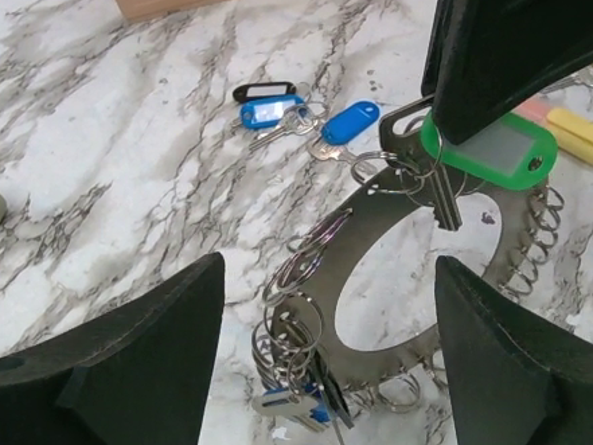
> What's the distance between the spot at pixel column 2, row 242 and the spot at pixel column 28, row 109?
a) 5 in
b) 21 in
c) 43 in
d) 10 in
a) 5 in
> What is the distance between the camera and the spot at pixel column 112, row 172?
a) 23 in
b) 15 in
b) 15 in
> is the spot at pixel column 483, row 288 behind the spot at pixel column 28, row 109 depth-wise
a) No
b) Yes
a) No
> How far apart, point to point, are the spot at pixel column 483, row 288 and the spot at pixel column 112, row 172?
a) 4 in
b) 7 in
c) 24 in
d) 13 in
d) 13 in
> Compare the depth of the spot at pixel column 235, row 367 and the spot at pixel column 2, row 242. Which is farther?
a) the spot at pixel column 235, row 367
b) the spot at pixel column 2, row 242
b) the spot at pixel column 2, row 242
